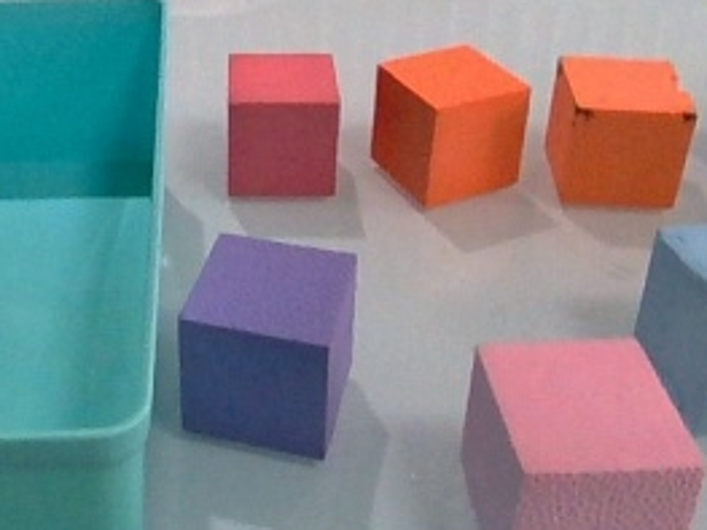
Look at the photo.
Q1. Report the point-to-point distance between pixel x=267, y=76 and pixel x=520, y=472. In m, please. A rough figure will do.
A1. 0.28 meters

Q2. Which of pixel x=146, y=84 or pixel x=1, y=415 is the shorter distance from the camera?
A2. pixel x=1, y=415

Q3. the depth at pixel x=299, y=364? In m, please. A rough figure will do.
A3. 0.41 meters

Q4. From where this photo was taken, how far away is pixel x=375, y=49? In m, please. A rough figure will do.
A4. 0.76 meters

